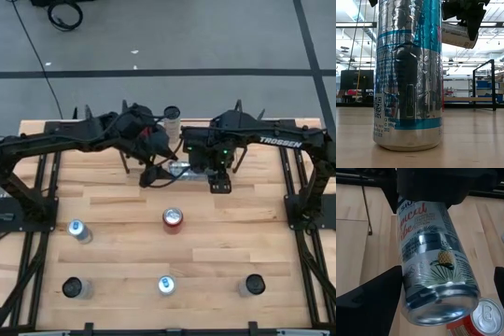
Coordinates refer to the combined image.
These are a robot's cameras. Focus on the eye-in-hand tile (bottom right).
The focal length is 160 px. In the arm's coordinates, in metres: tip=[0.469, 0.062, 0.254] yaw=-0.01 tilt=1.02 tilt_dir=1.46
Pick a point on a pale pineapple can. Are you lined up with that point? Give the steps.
Pale pineapple can: at (433, 263)
Going straight down, the gripper lands at: (453, 275)
Gap right in the picture ≈ -0.014 m
Gap up in the picture ≈ 0.006 m
Picture right, in the arm's axes = (cos(yaw), sin(yaw)) = (cos(-0.01), sin(-0.01)) = (1.000, -0.010)
Picture up, in the arm's axes = (-sin(yaw), cos(yaw)) = (0.010, 1.000)
Move = gap right × picture right + gap up × picture up = -0.014 × (1.000, -0.010) + 0.006 × (0.010, 1.000) = (-0.014, 0.006) m
Goal = tip + move = (0.469, 0.062) + (-0.014, 0.006) = (0.455, 0.068) m
Distance to move = √((-0.014)² + 0.006²) = 0.015 m
Lined up (within 0.02 m)? 0.015 < 0.02, so yes
